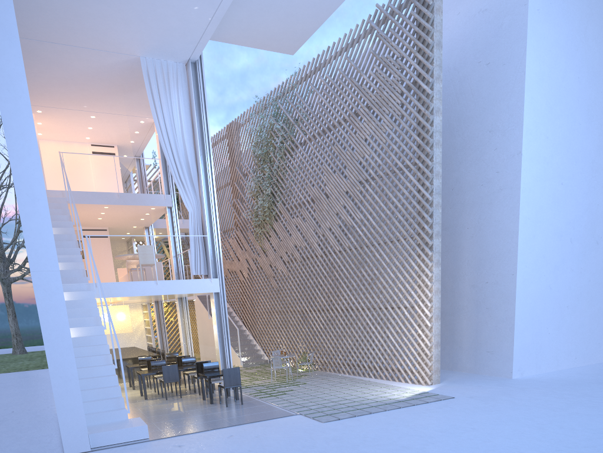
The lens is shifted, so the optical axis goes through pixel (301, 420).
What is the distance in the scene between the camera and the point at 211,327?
9227mm

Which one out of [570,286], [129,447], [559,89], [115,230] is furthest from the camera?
[115,230]

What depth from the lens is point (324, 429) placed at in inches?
161

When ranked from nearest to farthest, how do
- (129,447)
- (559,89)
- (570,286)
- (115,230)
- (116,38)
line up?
(129,447)
(116,38)
(559,89)
(570,286)
(115,230)

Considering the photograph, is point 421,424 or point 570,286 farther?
point 570,286

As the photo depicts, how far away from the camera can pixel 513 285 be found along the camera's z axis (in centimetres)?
563

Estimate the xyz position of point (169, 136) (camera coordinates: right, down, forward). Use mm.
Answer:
(-1504, -3237, 5511)

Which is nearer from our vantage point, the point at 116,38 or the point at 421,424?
the point at 421,424

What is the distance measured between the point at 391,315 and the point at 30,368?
333 inches

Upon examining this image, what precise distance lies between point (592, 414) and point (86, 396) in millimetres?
4395

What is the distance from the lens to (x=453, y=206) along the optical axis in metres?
6.24

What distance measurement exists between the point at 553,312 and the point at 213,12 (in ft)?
16.0

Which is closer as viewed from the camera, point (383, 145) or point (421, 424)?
point (421, 424)

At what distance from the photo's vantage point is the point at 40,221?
3.43 m

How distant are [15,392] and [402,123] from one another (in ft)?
21.1

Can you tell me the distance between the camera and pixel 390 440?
366 centimetres

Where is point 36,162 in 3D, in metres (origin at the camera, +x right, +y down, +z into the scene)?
(-1.84, -1.79, 3.36)

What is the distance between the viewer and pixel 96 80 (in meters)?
5.73

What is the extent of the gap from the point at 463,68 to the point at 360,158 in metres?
1.55

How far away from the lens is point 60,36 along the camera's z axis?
4782 millimetres

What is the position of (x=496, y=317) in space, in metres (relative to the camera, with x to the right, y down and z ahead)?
(2.38, -1.28, 5.92)

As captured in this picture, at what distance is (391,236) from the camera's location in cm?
576

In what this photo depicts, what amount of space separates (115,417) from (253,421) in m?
1.23
